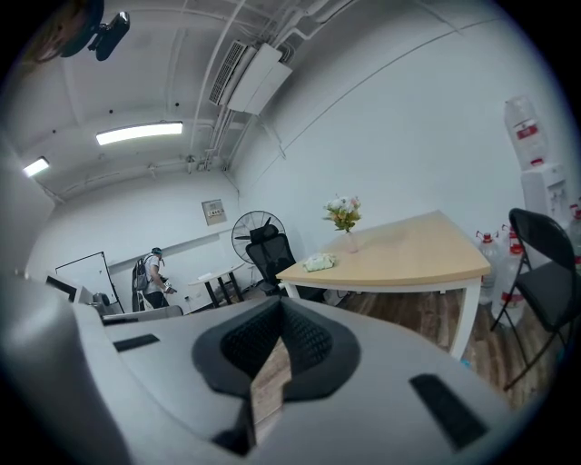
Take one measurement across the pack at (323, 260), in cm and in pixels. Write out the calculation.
Physical size ≈ 17.6 cm
Edge pixels: (303, 265), (335, 258)
Apparent size = √((335 − 303)² + (265 − 258)²) = 33 px
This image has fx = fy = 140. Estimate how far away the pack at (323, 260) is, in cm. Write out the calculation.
Depth = focal length × physical size / apparent size = 140 × 17.6 / 33 = 74.7 cm
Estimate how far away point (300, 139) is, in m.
1.58
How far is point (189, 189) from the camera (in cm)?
256.7
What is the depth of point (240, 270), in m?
2.93
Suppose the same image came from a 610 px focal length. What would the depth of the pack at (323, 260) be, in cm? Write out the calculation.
Depth = focal length × physical size / apparent size = 610 × 17.6 / 33 = 325.3 cm
